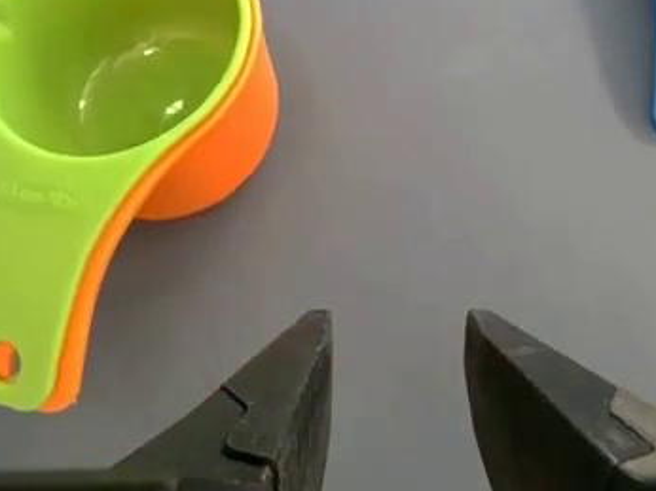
Operator: How should I move — left/right, up/down — so the gripper aims at the green cup seen at (110, 91) in inches? Positive means right and down.
Robot: (-3.7, -1.2)
Operator: What is the forward (approach-axis) distance from the jaw tips to the orange cup seen at (205, 148) in inches?
Robot: 2.9
Operator: In image terms, is the orange cup seen at (205, 148) left of the end effector? (Y/N)
Robot: Y.
Operator: From the camera, how far is the green cup seen at (110, 91) in inches?
Robot: 8.2
Operator: up or down in the cam view to aim at the orange cup seen at (205, 148)
Robot: up
